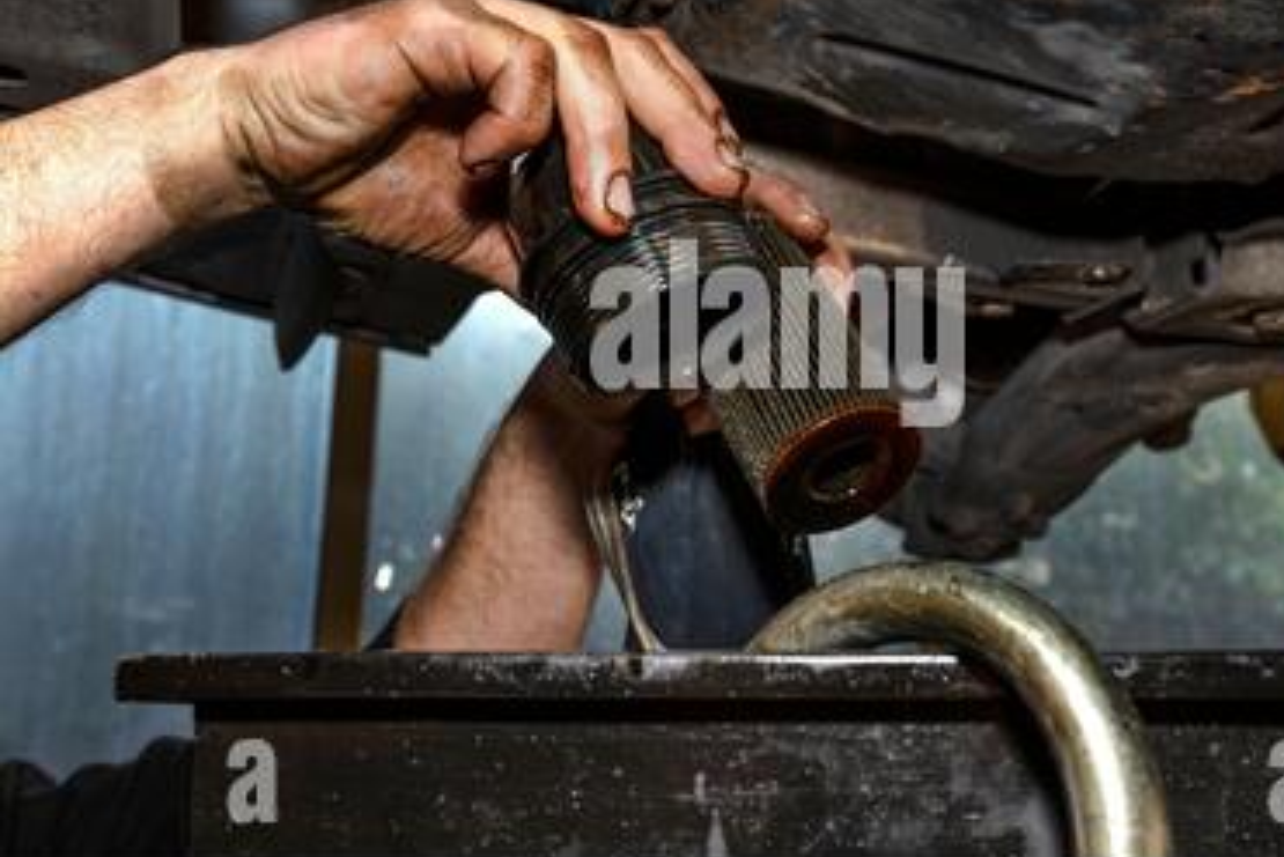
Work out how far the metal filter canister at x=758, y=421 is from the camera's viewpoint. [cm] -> about 70.7 centimeters
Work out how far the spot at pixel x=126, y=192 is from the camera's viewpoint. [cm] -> about 81.0 centimeters
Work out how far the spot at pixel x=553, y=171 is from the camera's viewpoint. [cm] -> about 74.9 centimeters
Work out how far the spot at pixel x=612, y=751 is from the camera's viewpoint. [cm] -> about 67.4 centimeters
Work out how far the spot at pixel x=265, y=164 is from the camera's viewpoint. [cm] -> about 81.1 centimeters
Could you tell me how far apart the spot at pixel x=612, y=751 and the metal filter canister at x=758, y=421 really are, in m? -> about 0.095 meters
